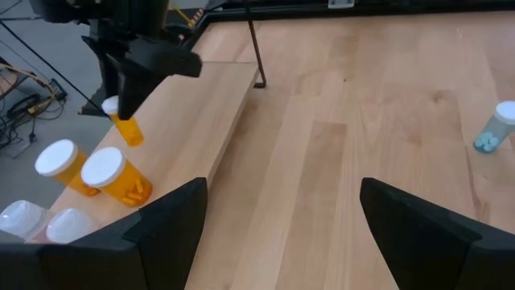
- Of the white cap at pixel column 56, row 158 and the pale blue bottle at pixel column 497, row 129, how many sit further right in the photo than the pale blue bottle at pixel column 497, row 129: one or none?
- None
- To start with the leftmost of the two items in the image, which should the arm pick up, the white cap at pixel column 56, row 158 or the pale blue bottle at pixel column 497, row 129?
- The white cap
